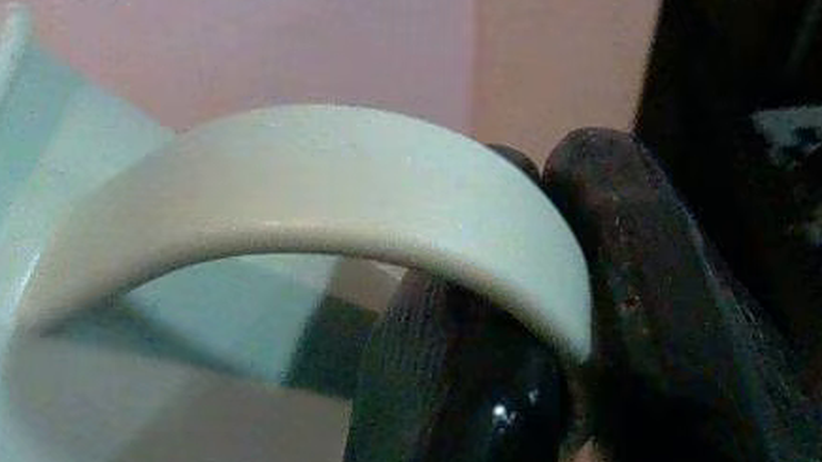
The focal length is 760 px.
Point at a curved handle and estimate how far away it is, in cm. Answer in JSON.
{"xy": [300, 178], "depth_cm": 6.1}
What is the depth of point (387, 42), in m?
0.426
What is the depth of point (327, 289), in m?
0.094
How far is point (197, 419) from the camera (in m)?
0.080
